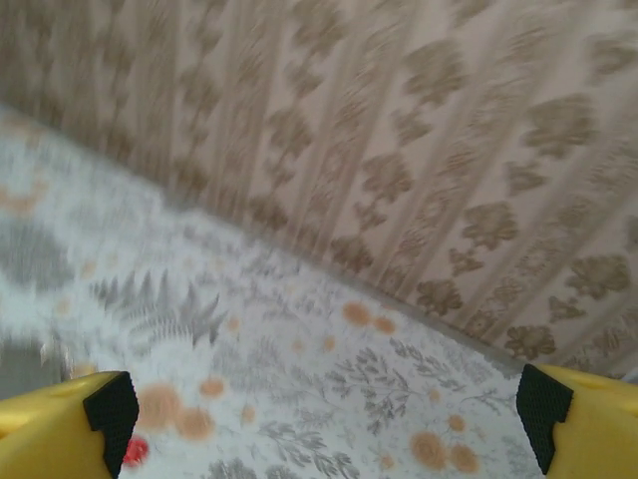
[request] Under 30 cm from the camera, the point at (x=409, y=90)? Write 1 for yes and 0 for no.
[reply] 0
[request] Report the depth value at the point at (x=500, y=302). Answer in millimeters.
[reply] approx. 533 mm
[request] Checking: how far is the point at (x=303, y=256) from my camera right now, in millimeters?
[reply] approx. 590 mm
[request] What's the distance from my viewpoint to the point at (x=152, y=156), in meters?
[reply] approx. 0.625 m
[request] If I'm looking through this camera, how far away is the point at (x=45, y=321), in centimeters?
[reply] approx. 39.4 cm
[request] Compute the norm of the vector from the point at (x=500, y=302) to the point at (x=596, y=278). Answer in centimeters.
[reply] approx. 11.6 cm
